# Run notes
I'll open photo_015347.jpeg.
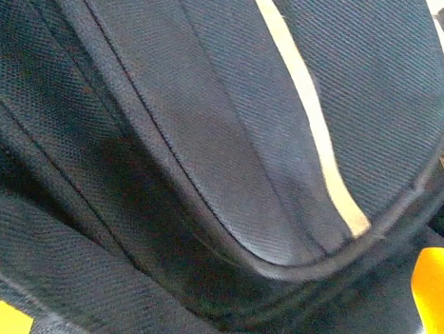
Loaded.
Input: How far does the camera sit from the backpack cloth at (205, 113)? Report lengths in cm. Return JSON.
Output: {"result_cm": 10.9}
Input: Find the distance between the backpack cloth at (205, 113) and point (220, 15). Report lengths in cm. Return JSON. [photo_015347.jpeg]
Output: {"result_cm": 3.3}
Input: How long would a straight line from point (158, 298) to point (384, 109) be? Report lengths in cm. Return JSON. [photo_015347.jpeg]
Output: {"result_cm": 11.9}
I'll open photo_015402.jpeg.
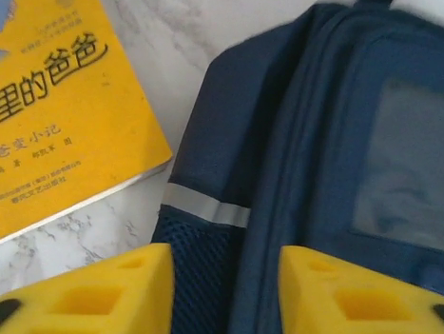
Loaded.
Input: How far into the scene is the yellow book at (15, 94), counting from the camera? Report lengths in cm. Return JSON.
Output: {"result_cm": 18.9}
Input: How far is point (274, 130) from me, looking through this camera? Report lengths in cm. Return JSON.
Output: {"result_cm": 18.1}
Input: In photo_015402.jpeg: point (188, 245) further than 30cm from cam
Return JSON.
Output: {"result": false}
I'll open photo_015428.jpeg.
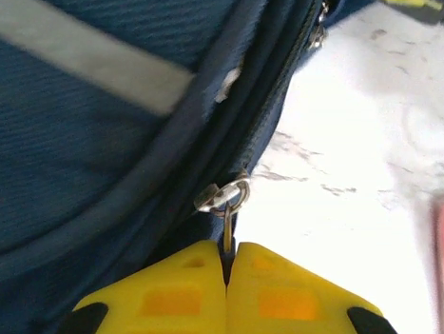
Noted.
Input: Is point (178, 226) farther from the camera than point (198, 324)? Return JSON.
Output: {"result": true}
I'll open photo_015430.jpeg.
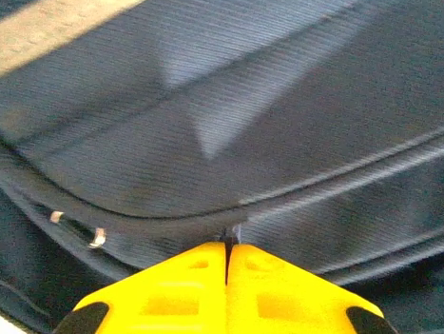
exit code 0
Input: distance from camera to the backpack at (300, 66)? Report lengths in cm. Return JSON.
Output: {"result_cm": 9.0}
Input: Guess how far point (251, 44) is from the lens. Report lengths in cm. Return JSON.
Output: {"result_cm": 8.7}
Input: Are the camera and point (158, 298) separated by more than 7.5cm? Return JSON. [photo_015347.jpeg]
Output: {"result": true}
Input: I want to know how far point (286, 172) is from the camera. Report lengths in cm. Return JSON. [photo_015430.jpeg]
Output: {"result_cm": 9.7}
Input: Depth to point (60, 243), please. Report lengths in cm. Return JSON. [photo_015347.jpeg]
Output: {"result_cm": 8.5}
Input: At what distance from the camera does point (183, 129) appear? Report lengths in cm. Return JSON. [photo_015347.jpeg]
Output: {"result_cm": 10.3}
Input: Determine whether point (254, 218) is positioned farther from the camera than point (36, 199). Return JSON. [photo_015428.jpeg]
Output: {"result": true}
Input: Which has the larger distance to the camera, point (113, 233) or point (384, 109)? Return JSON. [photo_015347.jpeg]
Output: {"result": "point (384, 109)"}
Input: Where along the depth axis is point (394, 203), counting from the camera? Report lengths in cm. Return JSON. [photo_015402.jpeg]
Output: {"result_cm": 18.4}
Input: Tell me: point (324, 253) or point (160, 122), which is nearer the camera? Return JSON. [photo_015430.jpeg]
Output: {"result": "point (160, 122)"}
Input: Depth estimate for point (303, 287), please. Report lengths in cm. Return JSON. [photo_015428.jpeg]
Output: {"result_cm": 7.1}
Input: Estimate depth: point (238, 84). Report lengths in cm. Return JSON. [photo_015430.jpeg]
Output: {"result_cm": 8.9}
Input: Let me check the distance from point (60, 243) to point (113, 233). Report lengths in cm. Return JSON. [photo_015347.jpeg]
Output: {"result_cm": 1.6}
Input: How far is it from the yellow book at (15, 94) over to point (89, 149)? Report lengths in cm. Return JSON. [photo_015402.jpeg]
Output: {"result_cm": 4.8}
